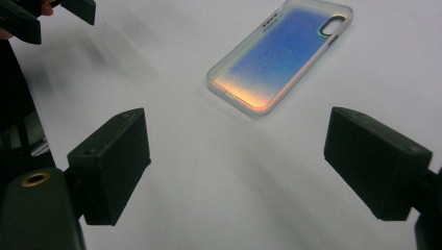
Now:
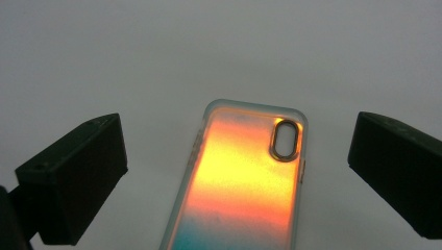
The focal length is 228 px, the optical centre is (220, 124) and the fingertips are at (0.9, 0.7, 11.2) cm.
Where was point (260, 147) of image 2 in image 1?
[313, 27]
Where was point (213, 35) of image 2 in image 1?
out of view
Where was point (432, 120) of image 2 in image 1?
out of view
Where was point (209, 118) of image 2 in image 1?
[286, 5]
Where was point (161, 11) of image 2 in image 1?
out of view
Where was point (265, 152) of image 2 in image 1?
[315, 31]
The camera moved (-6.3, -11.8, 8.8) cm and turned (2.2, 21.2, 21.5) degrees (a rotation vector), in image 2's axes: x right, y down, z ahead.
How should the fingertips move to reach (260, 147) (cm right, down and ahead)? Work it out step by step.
Same point in image 1: (313, 27)
Lens distortion: small
With the camera's turn undone = (313, 27) rotated by (-2.2, -21.2, -21.5) degrees = (188, 31)
Disparity in y = 31 - 147 = -116 px
Pixels from centre = 31 - 124 = -93 px
Depth = (focal length * move down - pixels from centre * move ahead) / disparity = (228 * (-11.8) - (-93) * 8.8) / (-116) = (-2690.4 - (-818.4)) / (-116) = -1872 / (-116) = 16.1 cm
Right of the camera = (x - centre x) * depth / focal length = (260 - 220) * 16.1 / 228 = 2.8 cm
Down from the camera = (y - centre y) * depth / focal length = (147 - 124) * 16.1 / 228 = 1.6 cm
Offset = (right, down, depth) - fingertips = (2.8, 1.6, 16.1) - (0.9, 0.7, 11.2) = (1.9, 0.9, 4.9) cm
Would closing now pinch that exact spot? no
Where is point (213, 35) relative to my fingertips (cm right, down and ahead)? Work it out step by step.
Same point in image 1: out of view, so can't triangulate
Depth ≈ 22.3 cm
Right of the camera = (x - centre x) * depth / focal length = (213 - 220) * 22.3 / 228 = -0.7 cm
Down from the camera = (y - centre y) * depth / focal length = (35 - 124) * 22.3 / 228 = -8.7 cm
Offset = (right, down, depth) - fingertips = (-0.7, -8.7, 22.3) - (0.9, 0.7, 11.2) = (-1.6, -9.4, 11.1) cm
Would closing now pinch that exact spot? no
